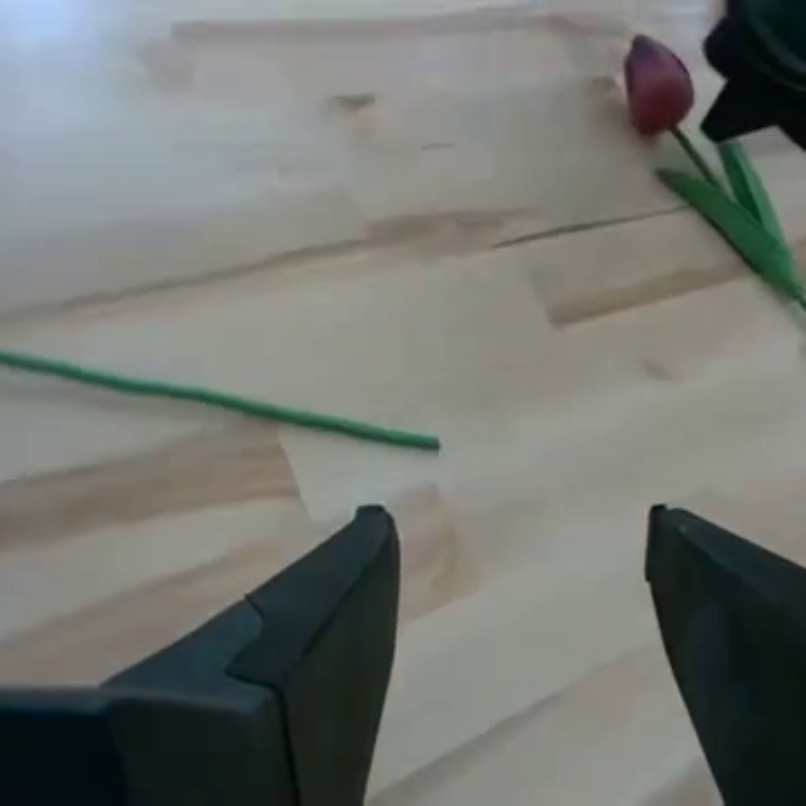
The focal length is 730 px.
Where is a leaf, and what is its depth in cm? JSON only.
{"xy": [753, 242], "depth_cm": 37.9}
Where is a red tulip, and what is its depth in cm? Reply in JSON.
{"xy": [659, 77], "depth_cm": 36.4}
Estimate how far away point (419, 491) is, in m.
0.27
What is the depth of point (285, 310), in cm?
27.4
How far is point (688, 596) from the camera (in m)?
0.09
